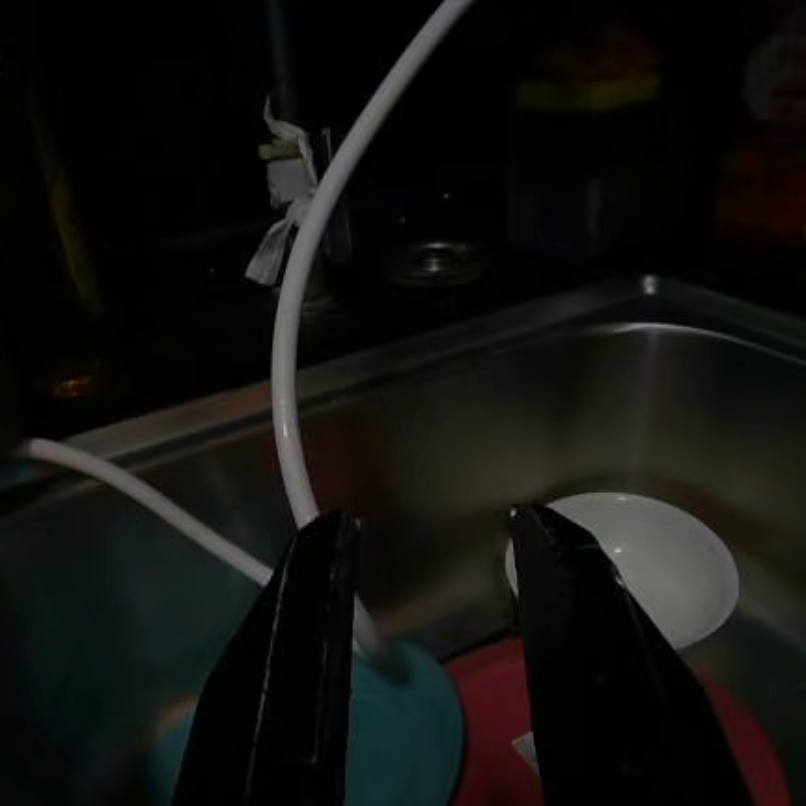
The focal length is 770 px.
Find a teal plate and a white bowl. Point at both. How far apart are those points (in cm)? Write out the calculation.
Teal plate: at (405, 713), depth ≈ 42.3 cm
White bowl: at (676, 564), depth ≈ 51.0 cm
Offset in the image plane ≈ 19.6 cm
Depth offset = 51.0 − 42.3 = 8.7 cm
Distance = √(offset in the image plane² + depth offset²) = √(19.6² + 8.7²) = 21.4 cm
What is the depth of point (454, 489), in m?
0.515
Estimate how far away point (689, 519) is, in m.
0.538
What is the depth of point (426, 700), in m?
0.419
